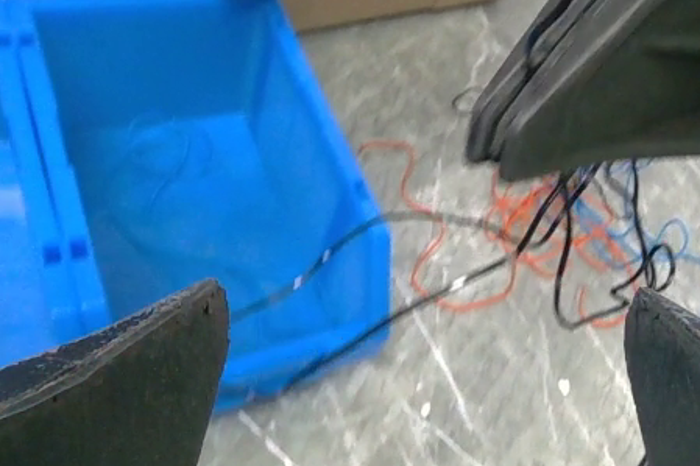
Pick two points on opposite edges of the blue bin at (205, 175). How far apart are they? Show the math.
True size ≈ 15.0 cm
Opposite edges: (60, 220), (346, 144)
Apparent size = √((346 - 60)² + (220 - 144)²) = 296 px
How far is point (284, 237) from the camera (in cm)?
46.8
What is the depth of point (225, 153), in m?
0.489
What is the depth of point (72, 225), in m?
0.308
